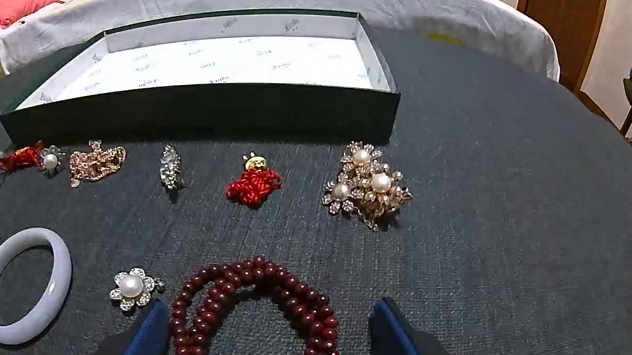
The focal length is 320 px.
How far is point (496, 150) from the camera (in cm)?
19.5
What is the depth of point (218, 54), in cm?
30.3
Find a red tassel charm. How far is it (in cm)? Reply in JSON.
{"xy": [250, 191], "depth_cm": 16.1}
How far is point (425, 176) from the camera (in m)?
0.17
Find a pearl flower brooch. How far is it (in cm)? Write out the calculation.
Location: (366, 188)
Edge pixels: (333, 214), (387, 164)
Size in pixels = sqrt((387 - 333)**2 + (214 - 164)**2) = 74 px
Actual size ~ 3.7 cm
Depth = focal length * actual size / size in pixels = 320 * 3.7 / 74 = 16.0 cm
